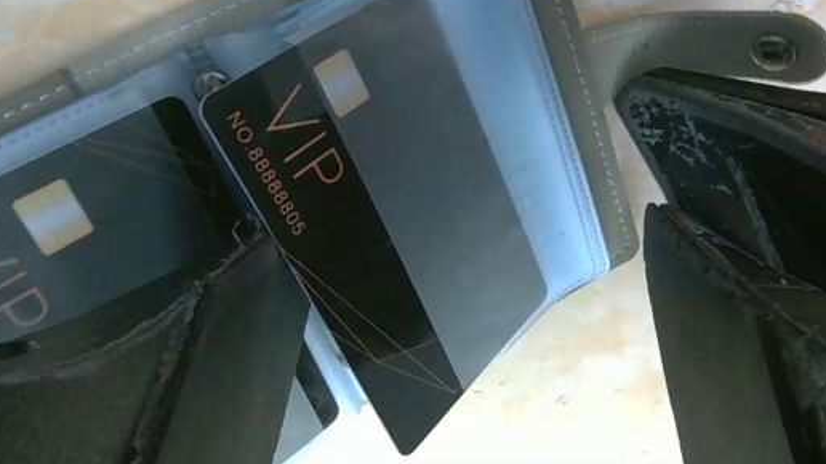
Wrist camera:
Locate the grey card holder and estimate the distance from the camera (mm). (549, 21), 152 millimeters
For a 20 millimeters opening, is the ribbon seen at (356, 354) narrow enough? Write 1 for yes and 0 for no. not in the image
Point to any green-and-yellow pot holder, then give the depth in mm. not visible
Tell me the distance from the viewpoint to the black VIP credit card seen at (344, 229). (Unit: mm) 132
